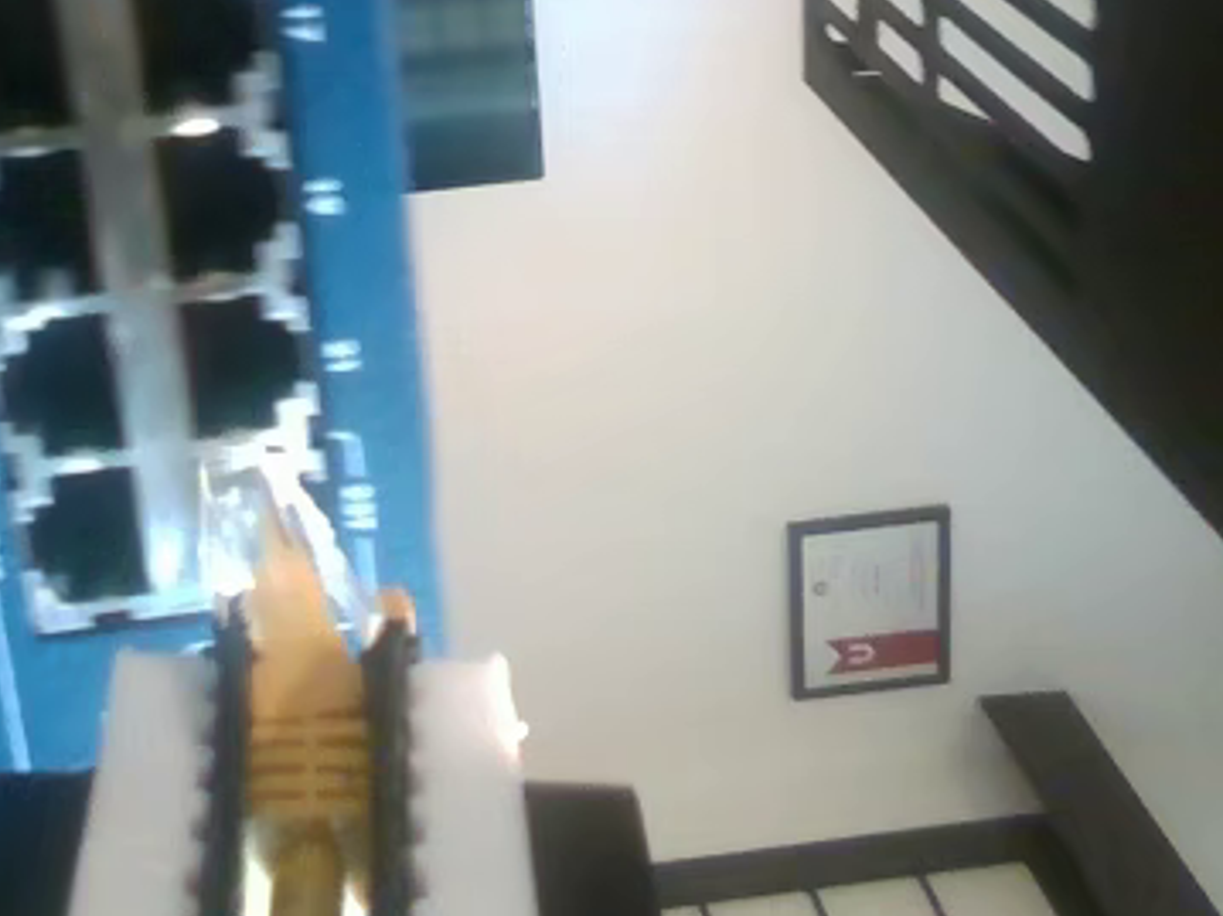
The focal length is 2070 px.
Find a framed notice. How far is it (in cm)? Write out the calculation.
Location: (870, 577)
Endpoints: (792, 602), (948, 602)
Apparent size = 948 − 792 = 156 px
Actual size ≈ 29.6 cm
Distance from the camera = focal length × actual size ÷ apparent size = 2070 × 29.6 ÷ 156 = 392.8 cm
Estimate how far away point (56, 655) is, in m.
0.176
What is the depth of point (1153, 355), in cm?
39.5
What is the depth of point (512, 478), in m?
3.531
